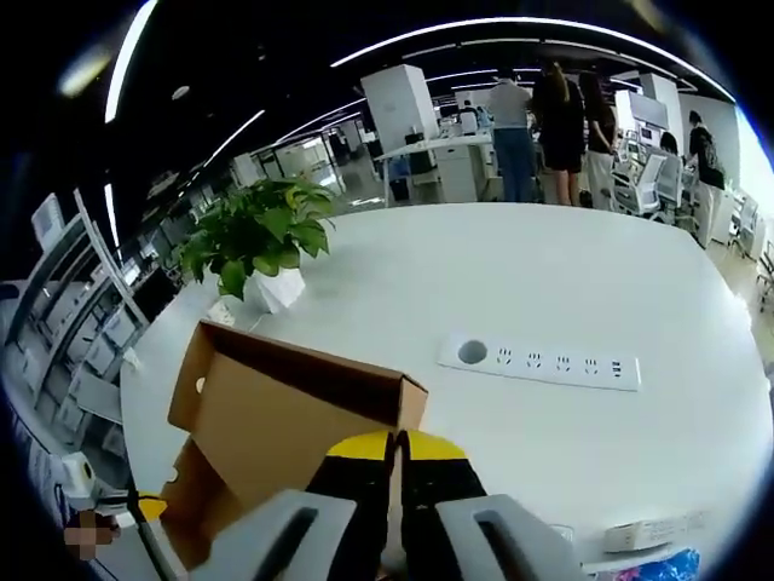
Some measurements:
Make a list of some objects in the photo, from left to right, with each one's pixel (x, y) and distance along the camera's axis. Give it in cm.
brown cardboard box: [260, 416]; 18.9 cm
green potted plant: [261, 229]; 42.4 cm
white desk: [461, 159]; 242.6 cm
white power strip: [492, 355]; 32.7 cm

